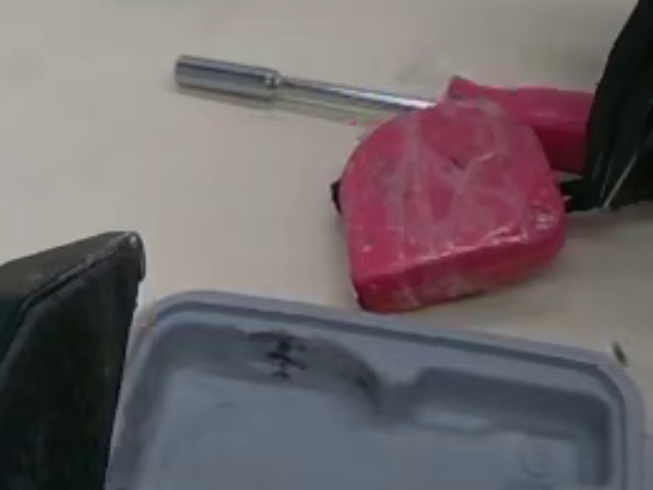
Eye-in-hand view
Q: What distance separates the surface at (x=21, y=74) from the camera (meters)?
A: Its depth is about 0.326 m.
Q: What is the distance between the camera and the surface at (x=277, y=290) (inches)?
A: Roughly 10.3 in.
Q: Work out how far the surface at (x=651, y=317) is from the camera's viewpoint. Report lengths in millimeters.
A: That's 248 mm.
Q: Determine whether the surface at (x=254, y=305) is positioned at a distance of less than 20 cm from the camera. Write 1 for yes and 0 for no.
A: 0
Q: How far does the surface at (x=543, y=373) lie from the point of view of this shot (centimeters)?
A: Depth: 22.7 cm.
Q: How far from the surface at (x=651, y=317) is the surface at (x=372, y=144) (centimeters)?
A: I'd say 8.7 cm.
